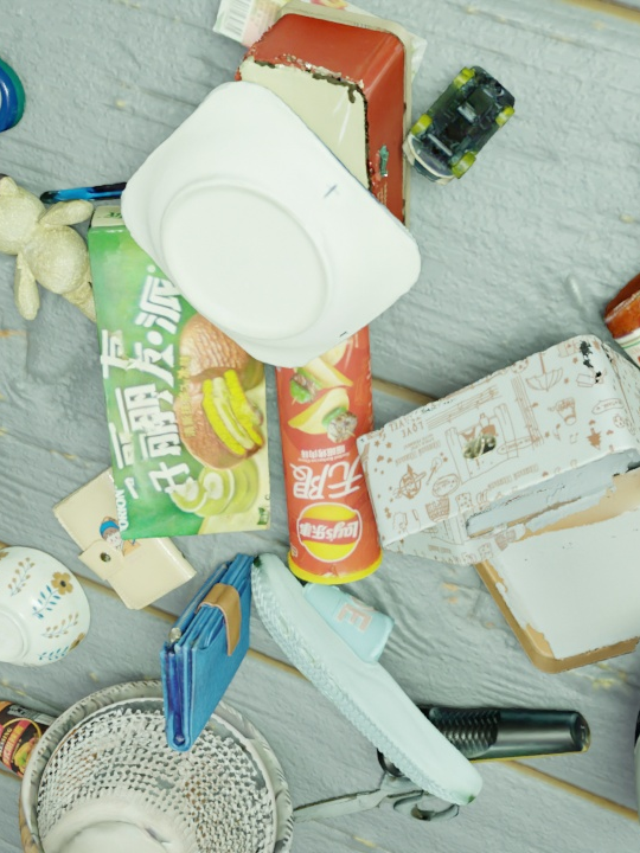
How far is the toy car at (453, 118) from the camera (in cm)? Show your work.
Edges: (498, 80), (420, 171)
Physical size parallel to the image plane ≈ 7.2 cm
Size in the image = √((498 - 420)² + (171 - 80)²) = 120 px
Focal length ≈ 1090 px
Depth = focal length · physical size / size in the image = 1090 · 7.2 / 120 = 65.4 cm
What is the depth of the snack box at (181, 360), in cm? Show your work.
Edges: (112, 204), (147, 538)
Physical size parallel to the image plane ≈ 24.1 cm
Size in the image = √((147 - 112)² + (538 - 204)²) = 336 px
Depth = focal length · physical size / size in the image = 1090 · 24.1 / 336 = 78.2 cm
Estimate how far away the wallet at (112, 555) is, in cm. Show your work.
Edges: (74, 491), (165, 595)
Physical size parallel to the image plane ≈ 11.6 cm
Size in the image = √((165 - 74)² + (595 - 491)²) = 138 px
Depth = focal length · physical size / size in the image = 1090 · 11.6 / 138 = 91.6 cm
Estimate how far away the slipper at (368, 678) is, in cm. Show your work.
Edges: (251, 569), (468, 803)
Physical size parallel to the image plane ≈ 24.3 cm
Size in the image = √((468 - 251)² + (803 - 569)²) = 319 px
Depth = focal length · physical size / size in the image = 1090 · 24.3 / 319 = 83.0 cm
